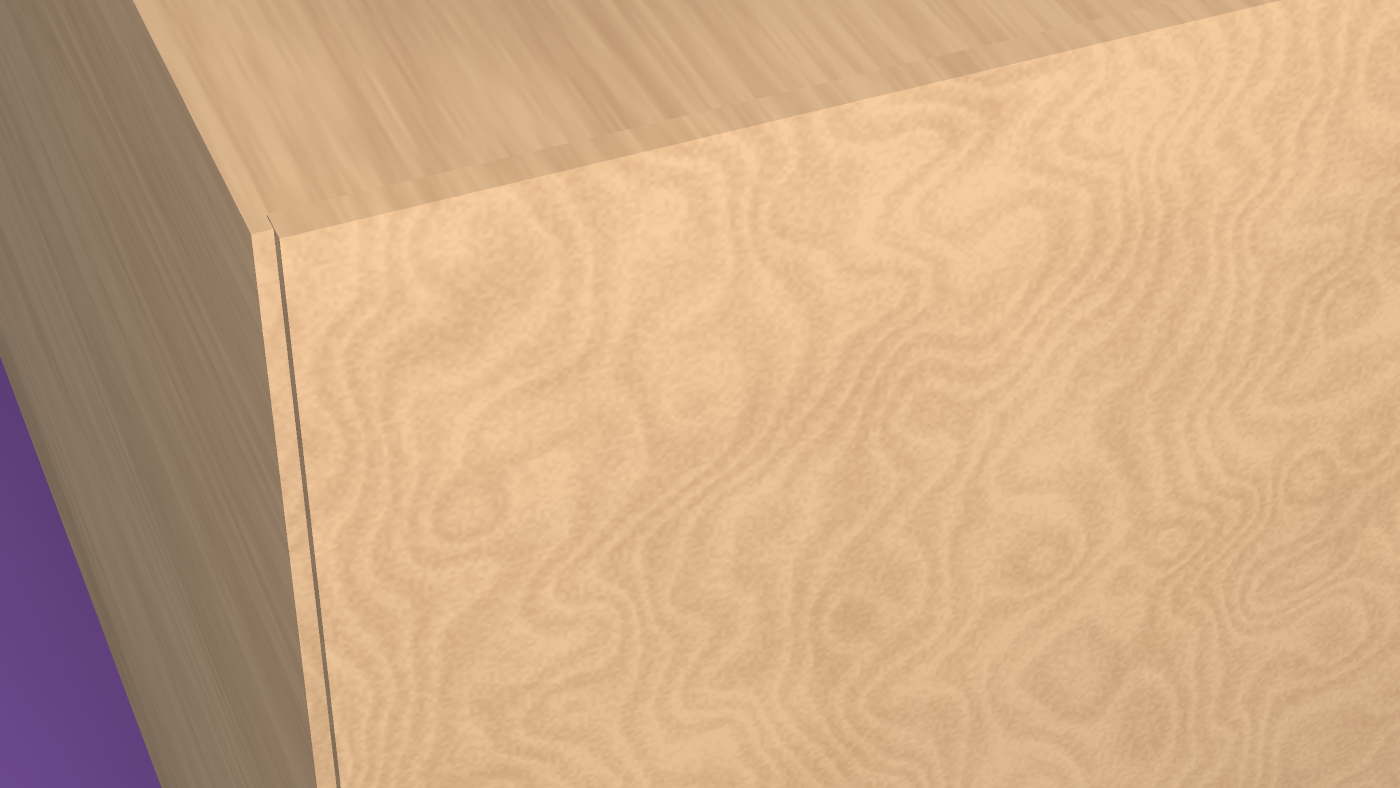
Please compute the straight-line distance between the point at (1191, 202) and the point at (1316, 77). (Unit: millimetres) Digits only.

30

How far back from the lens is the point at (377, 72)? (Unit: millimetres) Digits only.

471

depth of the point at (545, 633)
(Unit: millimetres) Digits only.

510

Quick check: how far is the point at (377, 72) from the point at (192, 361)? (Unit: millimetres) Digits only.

84

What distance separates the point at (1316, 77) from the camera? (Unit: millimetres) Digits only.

503

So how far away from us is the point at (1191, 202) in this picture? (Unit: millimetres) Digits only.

509

